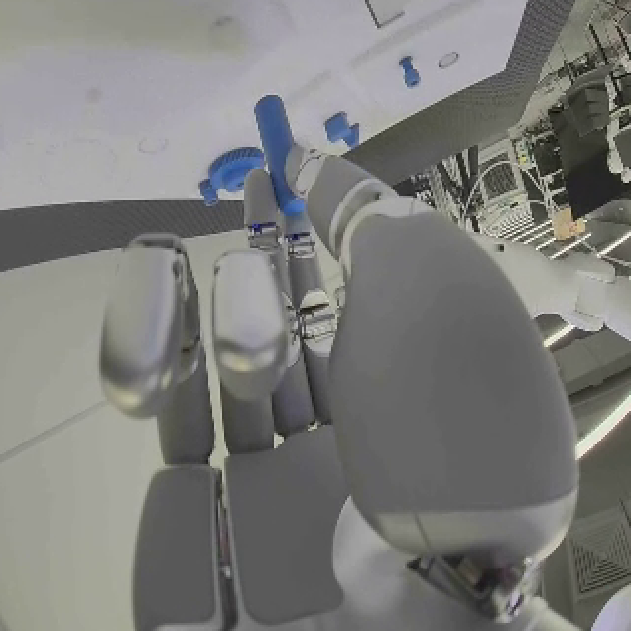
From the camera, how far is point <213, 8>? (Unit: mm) 90 mm
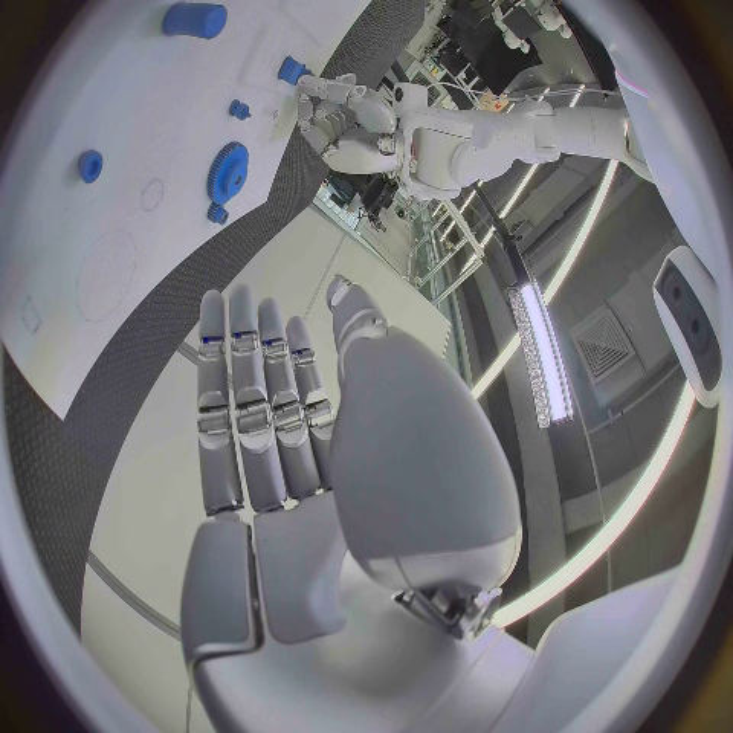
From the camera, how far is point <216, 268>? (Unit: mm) 279 mm
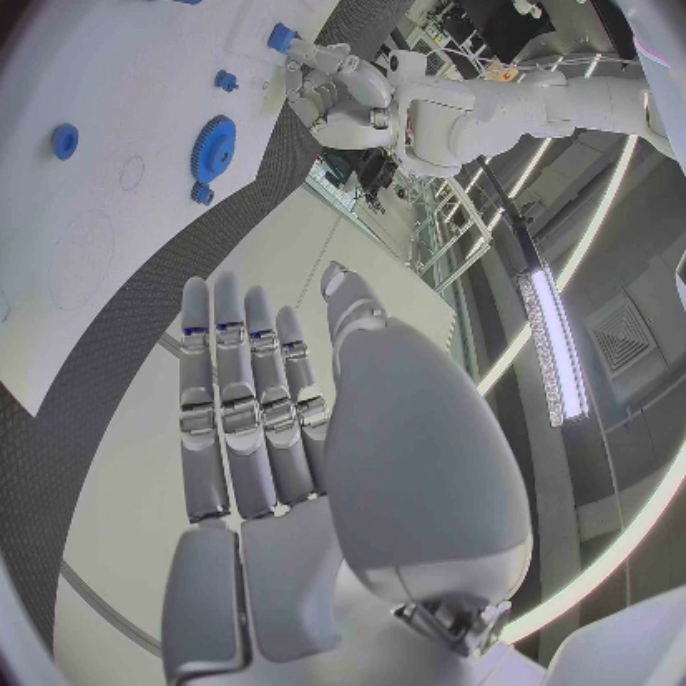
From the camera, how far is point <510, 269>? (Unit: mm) 2074 mm
